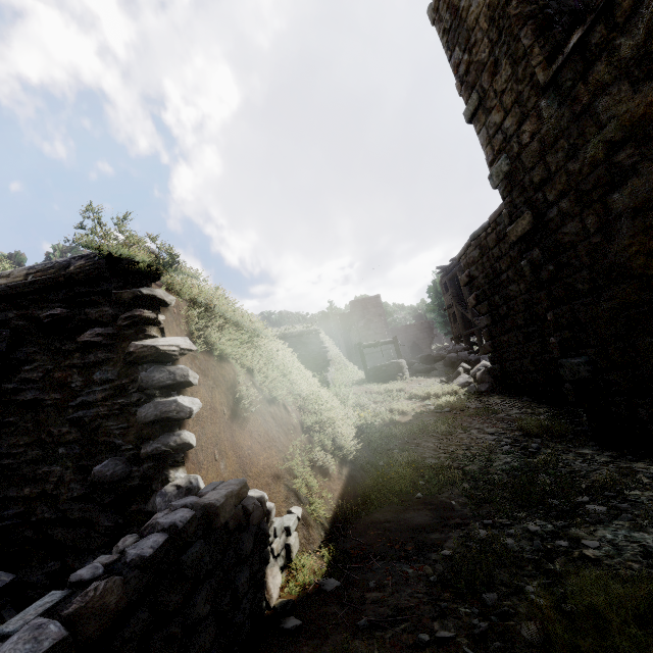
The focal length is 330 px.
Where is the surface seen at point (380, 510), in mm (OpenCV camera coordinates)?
(640, 2200, 3900)

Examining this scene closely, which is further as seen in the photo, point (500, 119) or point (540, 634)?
point (500, 119)

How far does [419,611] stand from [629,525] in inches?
88.2

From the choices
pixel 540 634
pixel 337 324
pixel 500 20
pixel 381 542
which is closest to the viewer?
pixel 540 634

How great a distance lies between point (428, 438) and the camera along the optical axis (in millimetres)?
6656

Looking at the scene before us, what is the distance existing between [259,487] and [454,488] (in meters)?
2.76

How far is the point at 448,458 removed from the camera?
218 inches

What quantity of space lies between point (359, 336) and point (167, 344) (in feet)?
105

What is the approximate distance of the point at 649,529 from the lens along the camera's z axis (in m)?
2.81

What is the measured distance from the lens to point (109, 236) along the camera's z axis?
8.91 feet

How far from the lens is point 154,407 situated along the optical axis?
7.79 ft

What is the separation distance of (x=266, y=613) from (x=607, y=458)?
5.36 m

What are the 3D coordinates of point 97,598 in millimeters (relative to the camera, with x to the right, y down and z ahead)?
(-770, 914, 1098)

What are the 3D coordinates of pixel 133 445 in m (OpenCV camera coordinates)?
(-1.42, 0.87, 2.40)

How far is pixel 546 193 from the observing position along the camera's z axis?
18.9 feet

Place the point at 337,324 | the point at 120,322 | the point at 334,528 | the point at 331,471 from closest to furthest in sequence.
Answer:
the point at 120,322
the point at 334,528
the point at 331,471
the point at 337,324

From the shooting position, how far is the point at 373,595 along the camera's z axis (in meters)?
2.32

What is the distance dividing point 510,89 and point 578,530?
7.04 m

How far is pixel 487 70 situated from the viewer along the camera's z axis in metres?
6.53

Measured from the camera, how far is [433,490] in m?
4.18

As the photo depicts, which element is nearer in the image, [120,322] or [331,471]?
[120,322]

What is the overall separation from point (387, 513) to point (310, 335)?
13.9 metres

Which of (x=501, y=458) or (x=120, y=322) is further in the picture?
(x=501, y=458)
